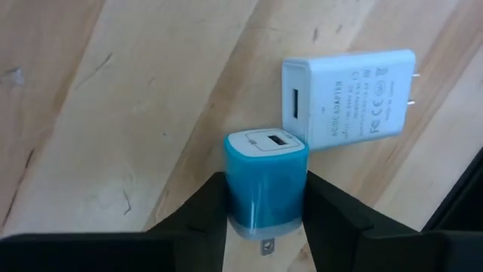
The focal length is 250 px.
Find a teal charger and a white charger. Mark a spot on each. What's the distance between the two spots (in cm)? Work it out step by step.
Teal charger: at (266, 152), depth ≈ 8.5 cm
White charger: at (346, 91), depth ≈ 8.8 cm
Gap in the image plane ≈ 3.7 cm
Depth gap = 8.8 - 8.5 = 0.3 cm
Straight-line distance = √(gap in the image plane² + depth gap²) = √(3.7² + 0.3²) = 3.7 cm
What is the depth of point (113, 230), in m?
0.102
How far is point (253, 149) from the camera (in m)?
0.086
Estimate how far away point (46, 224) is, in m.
0.093
